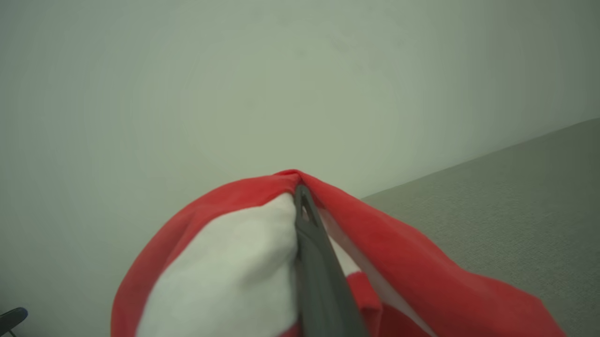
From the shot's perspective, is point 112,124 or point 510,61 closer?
point 112,124

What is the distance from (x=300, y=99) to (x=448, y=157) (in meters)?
0.474

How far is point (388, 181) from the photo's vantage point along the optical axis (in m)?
0.676

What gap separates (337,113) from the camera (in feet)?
1.952

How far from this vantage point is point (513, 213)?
1.188 feet

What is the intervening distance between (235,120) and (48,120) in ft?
1.377

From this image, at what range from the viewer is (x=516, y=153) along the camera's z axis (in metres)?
0.565

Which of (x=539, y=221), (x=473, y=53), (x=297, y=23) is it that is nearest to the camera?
(x=539, y=221)

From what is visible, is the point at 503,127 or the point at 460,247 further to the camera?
the point at 503,127

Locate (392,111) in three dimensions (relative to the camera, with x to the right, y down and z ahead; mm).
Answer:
(243, -200, 611)

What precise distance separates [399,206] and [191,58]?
0.562 meters

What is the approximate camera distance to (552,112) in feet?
2.228

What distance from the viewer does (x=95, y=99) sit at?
19.45 inches

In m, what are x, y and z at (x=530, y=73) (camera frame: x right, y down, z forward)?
(0.668, -0.326, 0.631)

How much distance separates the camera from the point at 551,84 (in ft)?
2.140

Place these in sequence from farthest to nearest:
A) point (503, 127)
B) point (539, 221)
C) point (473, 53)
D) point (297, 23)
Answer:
point (503, 127)
point (473, 53)
point (297, 23)
point (539, 221)

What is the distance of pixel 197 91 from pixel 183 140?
0.121 metres

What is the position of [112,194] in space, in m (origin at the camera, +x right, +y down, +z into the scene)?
(-0.476, 0.022, 0.563)

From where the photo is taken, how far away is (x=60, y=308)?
622 millimetres

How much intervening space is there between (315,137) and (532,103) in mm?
672

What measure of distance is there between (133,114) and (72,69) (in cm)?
14.7

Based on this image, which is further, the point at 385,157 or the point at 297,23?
the point at 385,157

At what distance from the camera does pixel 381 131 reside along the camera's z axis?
0.624m
